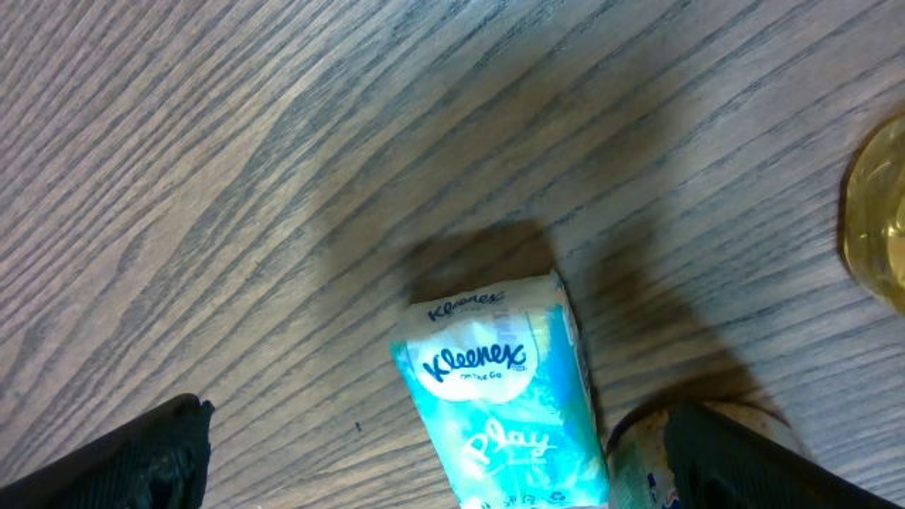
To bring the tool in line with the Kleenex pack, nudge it right.
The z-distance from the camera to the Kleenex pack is 5.1 inches.
